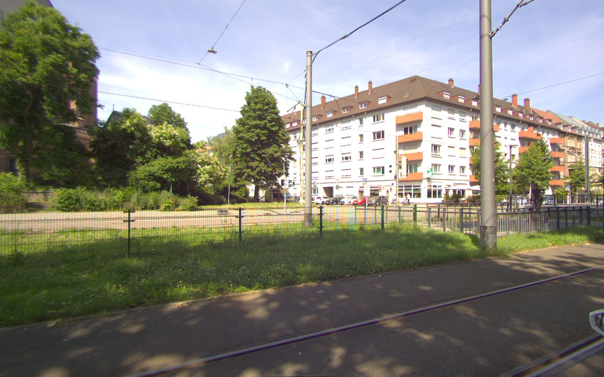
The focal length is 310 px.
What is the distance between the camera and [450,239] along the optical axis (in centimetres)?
899

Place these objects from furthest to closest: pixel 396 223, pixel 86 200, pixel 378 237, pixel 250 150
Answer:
pixel 250 150, pixel 86 200, pixel 396 223, pixel 378 237

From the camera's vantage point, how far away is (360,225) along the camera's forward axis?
11941mm

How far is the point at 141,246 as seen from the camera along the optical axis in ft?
26.5

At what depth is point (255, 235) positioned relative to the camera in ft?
31.3

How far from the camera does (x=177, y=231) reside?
1101cm

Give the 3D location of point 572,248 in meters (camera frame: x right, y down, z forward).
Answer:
(7.26, 1.50, 8.38)

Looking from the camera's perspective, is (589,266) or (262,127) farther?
(262,127)

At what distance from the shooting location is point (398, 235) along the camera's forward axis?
960cm

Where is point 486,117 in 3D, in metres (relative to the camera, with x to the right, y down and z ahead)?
(4.52, -1.76, 7.70)

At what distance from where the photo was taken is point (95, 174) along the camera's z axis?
101 ft

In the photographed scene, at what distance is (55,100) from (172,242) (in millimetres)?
31901

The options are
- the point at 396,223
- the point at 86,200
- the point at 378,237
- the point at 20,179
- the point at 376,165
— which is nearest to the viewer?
the point at 378,237

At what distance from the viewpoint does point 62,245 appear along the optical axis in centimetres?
791

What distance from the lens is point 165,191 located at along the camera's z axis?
31.2 m

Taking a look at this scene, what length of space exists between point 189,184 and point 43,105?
15.9 metres

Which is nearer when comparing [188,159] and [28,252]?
[28,252]

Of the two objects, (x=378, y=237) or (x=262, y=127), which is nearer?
(x=378, y=237)

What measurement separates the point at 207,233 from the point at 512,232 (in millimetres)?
9881

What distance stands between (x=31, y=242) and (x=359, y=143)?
50.2m

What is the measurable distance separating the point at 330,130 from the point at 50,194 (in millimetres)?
44196

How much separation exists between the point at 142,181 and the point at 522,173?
4861 cm

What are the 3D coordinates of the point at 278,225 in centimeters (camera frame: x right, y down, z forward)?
(-113, 149, 1376)
